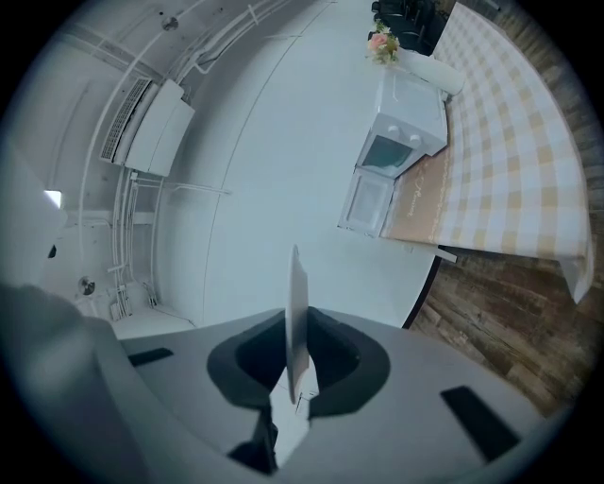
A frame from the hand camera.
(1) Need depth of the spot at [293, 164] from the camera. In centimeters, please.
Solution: 111.2
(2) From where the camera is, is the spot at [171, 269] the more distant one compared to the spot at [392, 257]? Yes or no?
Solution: yes
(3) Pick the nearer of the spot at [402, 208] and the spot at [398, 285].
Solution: spot at [402, 208]
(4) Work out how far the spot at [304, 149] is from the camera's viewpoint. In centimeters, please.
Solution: 108.5
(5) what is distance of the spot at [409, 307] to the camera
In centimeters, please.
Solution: 101.1
